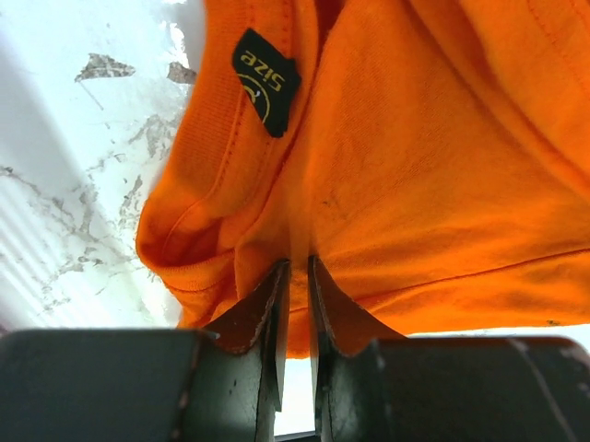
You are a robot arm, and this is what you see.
width across the black neck label at (269, 77):
0.014 m
